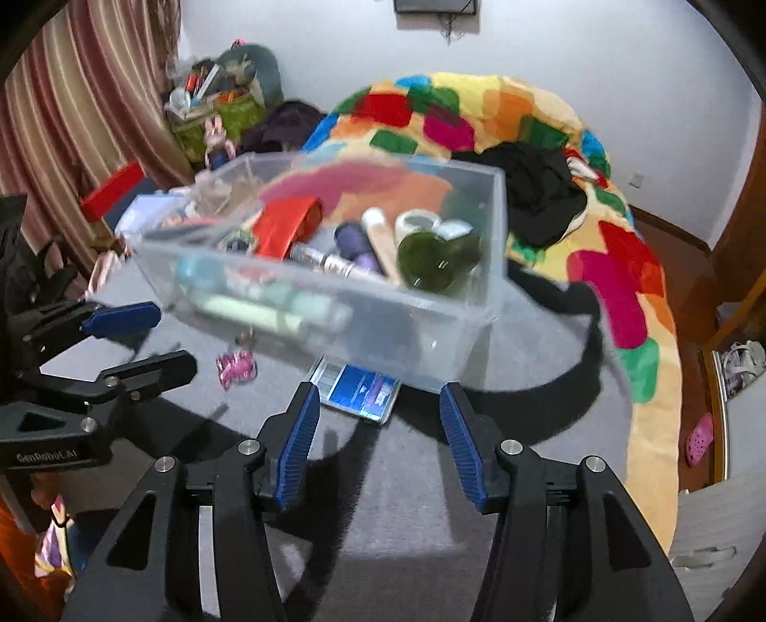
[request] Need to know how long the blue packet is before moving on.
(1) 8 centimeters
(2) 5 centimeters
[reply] 2
